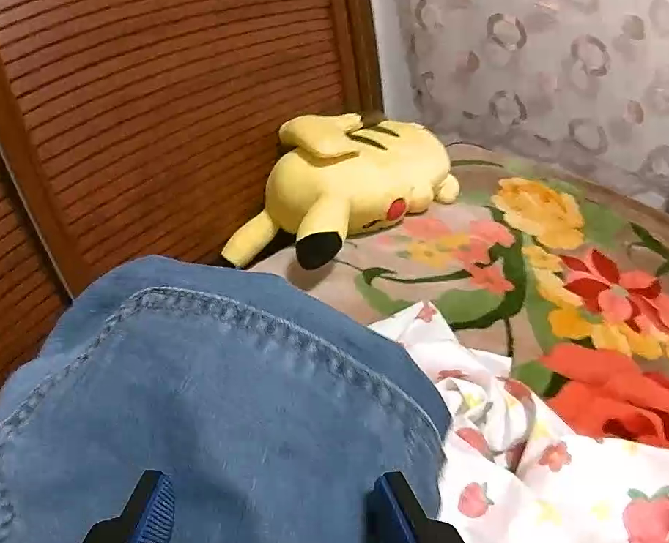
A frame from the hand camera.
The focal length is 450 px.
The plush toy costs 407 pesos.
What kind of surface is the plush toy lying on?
A flower-patterned bed or blanket
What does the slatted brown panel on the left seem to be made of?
It seems to be made of wood.
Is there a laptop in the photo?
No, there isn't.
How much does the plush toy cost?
407 pesos
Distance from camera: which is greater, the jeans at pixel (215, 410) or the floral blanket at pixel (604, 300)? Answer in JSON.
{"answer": "floral blanket"}
